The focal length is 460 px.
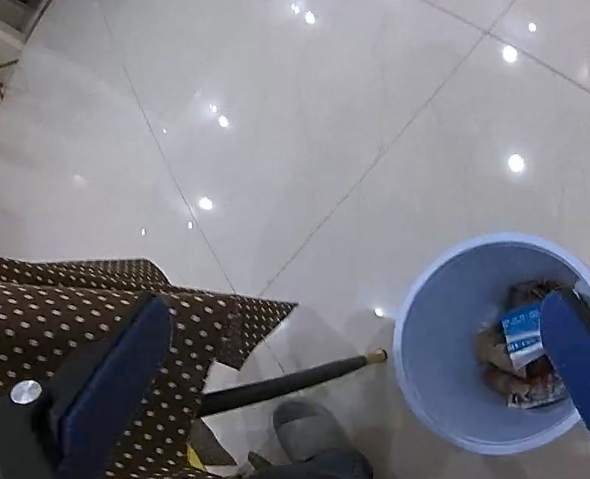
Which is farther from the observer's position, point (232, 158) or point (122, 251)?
point (122, 251)

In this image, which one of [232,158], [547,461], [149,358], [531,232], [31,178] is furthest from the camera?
[31,178]

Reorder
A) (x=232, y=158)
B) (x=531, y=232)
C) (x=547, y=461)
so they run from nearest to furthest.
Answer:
1. (x=547, y=461)
2. (x=531, y=232)
3. (x=232, y=158)

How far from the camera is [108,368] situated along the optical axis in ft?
0.295

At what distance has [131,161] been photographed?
1.535 metres

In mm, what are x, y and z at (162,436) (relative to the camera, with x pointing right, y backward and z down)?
(-93, -290, 137)

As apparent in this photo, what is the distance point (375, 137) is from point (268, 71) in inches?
17.05

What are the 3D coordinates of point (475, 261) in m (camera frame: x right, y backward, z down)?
(0.216, -0.533, 0.031)

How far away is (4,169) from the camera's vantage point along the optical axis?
2701mm

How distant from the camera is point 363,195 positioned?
91.8 cm

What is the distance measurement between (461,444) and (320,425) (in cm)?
41.3

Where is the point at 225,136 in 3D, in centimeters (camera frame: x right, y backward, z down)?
(-19.3, -123.7, -27.7)

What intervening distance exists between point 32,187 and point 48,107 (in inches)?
20.98

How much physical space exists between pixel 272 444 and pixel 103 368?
0.915 metres

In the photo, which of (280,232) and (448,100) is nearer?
(448,100)

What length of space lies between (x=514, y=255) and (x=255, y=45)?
1027 millimetres

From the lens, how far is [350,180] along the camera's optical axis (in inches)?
37.26

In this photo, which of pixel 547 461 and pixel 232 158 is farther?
pixel 232 158

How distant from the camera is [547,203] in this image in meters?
0.687

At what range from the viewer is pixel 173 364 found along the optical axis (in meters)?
0.303

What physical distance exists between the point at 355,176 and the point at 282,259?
24.0 cm

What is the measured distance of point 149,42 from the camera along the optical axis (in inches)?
68.05

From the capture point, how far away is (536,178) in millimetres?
707
